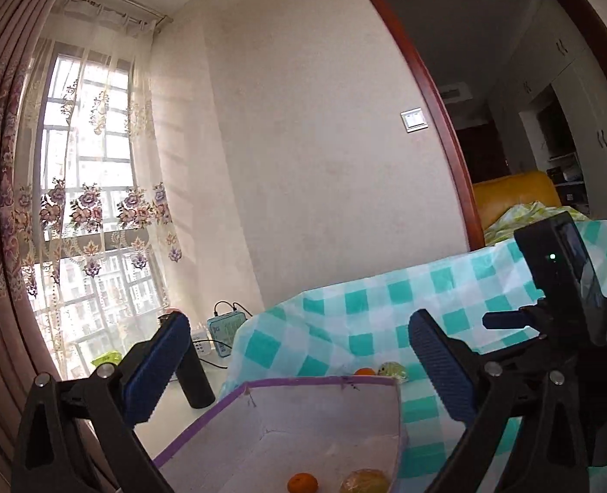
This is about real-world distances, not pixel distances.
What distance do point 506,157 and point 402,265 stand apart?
377.7 cm

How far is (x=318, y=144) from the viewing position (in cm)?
106.7

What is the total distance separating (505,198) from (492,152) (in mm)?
3279

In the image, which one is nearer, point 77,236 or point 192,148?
point 77,236

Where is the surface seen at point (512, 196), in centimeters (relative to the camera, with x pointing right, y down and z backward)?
(127.4, -29.3, -124.0)

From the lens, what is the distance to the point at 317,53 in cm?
99.1

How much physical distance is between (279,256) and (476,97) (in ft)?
14.358

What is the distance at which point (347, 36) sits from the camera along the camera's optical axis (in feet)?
3.034

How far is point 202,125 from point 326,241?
2.388 feet

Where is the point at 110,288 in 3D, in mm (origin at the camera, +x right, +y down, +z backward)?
(-851, 192, -949)

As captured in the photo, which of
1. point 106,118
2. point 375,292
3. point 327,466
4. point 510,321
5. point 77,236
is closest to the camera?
point 510,321

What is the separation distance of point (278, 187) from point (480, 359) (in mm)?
1146

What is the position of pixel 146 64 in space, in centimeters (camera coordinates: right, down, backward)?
(-84.4, -97.0, -99.6)

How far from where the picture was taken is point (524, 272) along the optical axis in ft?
1.593

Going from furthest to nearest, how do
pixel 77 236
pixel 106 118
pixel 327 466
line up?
pixel 106 118 → pixel 77 236 → pixel 327 466

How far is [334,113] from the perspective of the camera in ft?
3.336

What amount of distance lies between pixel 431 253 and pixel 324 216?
18.31 inches

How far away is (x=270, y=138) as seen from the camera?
114.3cm

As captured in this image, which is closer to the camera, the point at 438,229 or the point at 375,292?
the point at 375,292

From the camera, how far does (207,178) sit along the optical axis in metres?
1.011

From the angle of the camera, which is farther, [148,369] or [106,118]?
[106,118]

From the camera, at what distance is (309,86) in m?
1.034

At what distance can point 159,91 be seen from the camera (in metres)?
1.049
